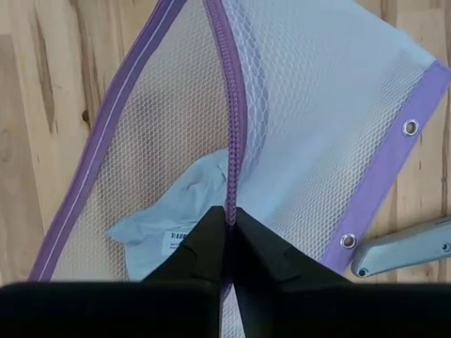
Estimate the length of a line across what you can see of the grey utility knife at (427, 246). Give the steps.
True span ≈ 3.1 cm
Edge pixels: (422, 223), (431, 260)
Span in pixels = √((431 − 422)² + (260 − 223)²) = 38 px
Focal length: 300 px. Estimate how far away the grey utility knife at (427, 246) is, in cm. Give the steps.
Depth = focal length × true span / span in pixels = 300 × 3.1 / 38 = 24.5 cm
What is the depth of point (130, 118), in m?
0.244
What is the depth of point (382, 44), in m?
0.235
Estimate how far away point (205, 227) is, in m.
0.084
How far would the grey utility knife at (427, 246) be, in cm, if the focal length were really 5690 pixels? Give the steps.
Depth = focal length × true span / span in pixels = 5690 × 3.1 / 38 = 464.2 cm
